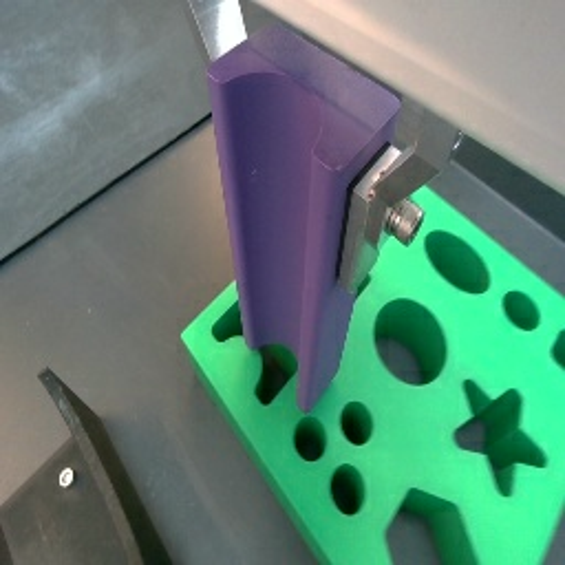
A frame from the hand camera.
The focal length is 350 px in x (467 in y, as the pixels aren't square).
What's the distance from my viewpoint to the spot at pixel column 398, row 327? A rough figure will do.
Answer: 28 centimeters
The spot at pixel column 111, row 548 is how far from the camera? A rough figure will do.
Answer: 23 centimeters
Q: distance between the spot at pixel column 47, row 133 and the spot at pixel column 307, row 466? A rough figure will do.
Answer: 35 centimeters
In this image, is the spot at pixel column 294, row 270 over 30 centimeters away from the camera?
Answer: no
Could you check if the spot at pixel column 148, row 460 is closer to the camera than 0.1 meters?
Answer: no
